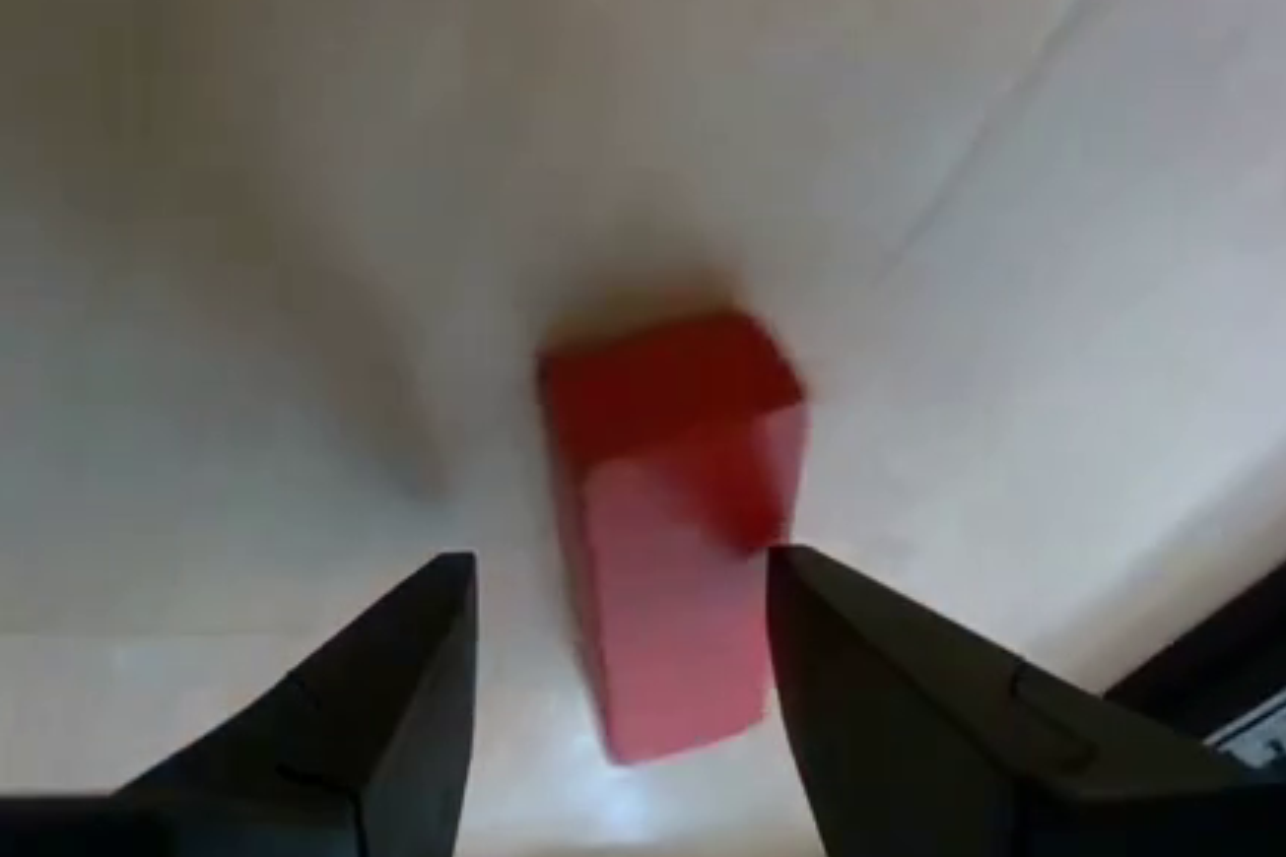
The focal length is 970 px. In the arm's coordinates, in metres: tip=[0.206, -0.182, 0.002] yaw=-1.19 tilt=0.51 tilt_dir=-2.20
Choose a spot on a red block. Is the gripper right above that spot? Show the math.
Red block: at (666, 527)
Where the gripper would land: (608, 586)
Gap right in the picture ~ 0.005 m
Gap up in the picture ~ 0.010 m
Picture right, in the arm's axes = (cos(yaw), sin(yaw)) = (cos(-1.19), sin(-1.19)) = (0.372, -0.928)
Picture up, in the arm's axes = (-sin(yaw), cos(yaw)) = (0.928, 0.372)
Move = gap right * picture right + gap up * picture up = 0.005 * (0.372, -0.928) + 0.010 * (0.928, 0.372) = (0.011, -0.001) m
Target = tip + move = (0.206, -0.182) + (0.011, -0.001) = (0.217, -0.183) m
Length of the move = sqrt(0.011**2 + (-0.001)**2) = 0.011 m
Lined up (within 0.02 m)? 0.011 < 0.02, so yes
